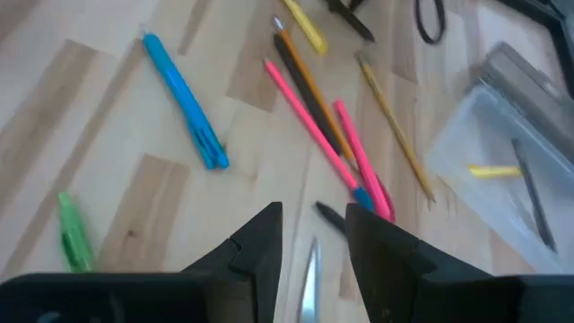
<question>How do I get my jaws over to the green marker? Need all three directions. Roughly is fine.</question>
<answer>Left by 141 millimetres / down by 60 millimetres / forward by 52 millimetres</answer>
